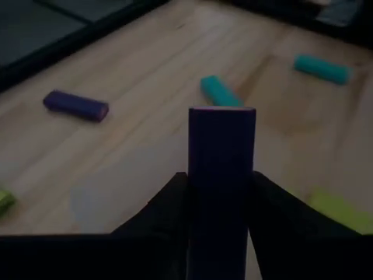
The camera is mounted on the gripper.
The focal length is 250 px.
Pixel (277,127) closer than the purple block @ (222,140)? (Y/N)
N

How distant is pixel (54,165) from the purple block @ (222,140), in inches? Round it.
They're about 9 in apart.

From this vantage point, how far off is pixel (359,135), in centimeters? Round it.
29 cm or so.

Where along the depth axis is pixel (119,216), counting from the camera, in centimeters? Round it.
23 cm, roughly.

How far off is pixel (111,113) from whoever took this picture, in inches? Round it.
Roughly 13 in.

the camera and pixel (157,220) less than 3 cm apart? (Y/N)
N

